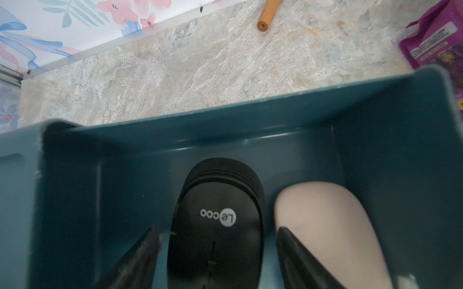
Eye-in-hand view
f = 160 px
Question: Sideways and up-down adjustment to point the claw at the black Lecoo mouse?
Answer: 0.2 cm left, 0.5 cm up

